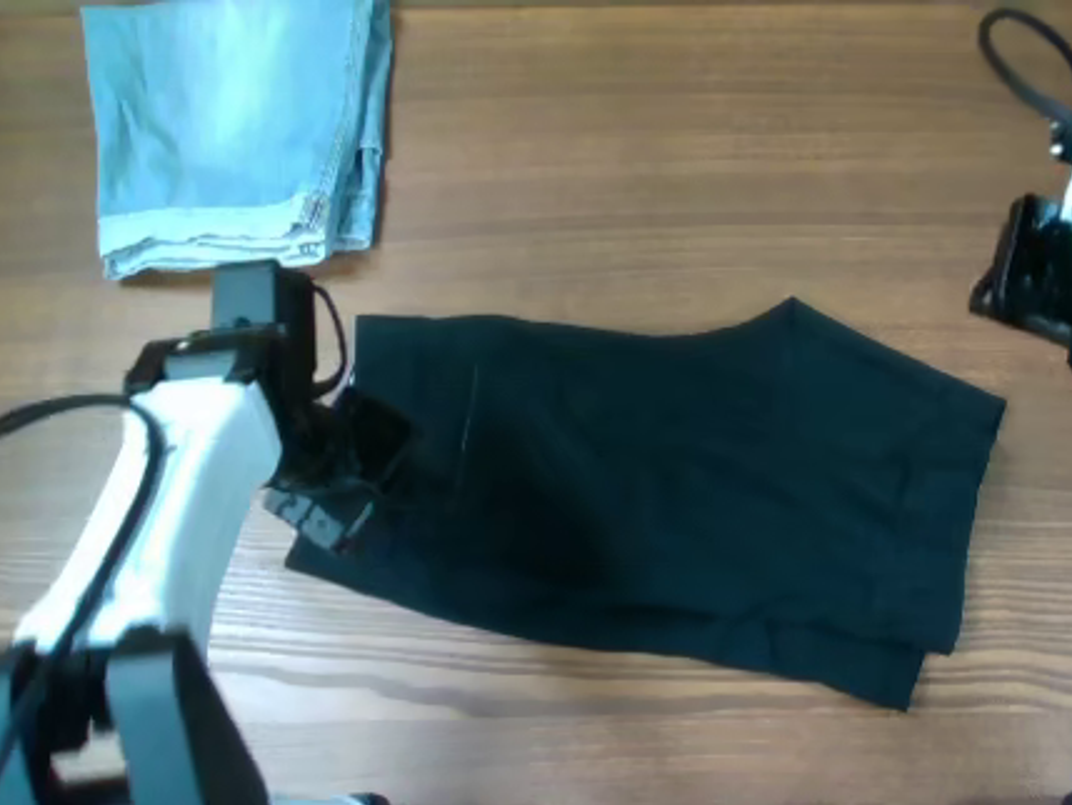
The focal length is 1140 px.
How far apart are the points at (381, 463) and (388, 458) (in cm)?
0.6
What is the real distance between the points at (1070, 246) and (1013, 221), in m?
0.038
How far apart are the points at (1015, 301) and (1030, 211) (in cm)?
5.3
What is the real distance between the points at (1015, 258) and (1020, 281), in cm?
1.3
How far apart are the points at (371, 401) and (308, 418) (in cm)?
13.6
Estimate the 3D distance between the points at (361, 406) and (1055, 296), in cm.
45.6
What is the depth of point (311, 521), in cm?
76.4
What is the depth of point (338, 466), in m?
0.723
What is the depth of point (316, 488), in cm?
72.4
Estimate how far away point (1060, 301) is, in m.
0.636
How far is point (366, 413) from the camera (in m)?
0.778
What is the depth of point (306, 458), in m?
0.693
